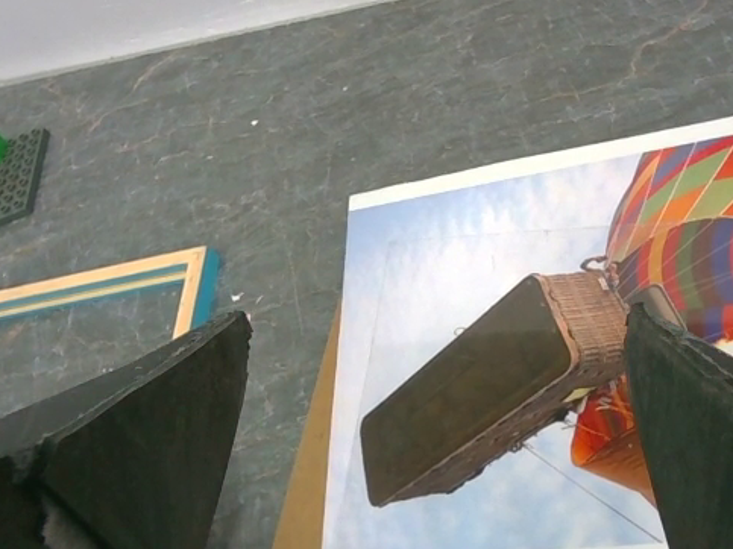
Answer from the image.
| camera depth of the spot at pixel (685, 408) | 107 mm |
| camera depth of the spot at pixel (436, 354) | 448 mm |
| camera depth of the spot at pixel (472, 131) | 545 mm |
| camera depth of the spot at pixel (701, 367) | 100 mm |
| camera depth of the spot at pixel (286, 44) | 714 mm |
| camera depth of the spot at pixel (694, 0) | 527 mm |
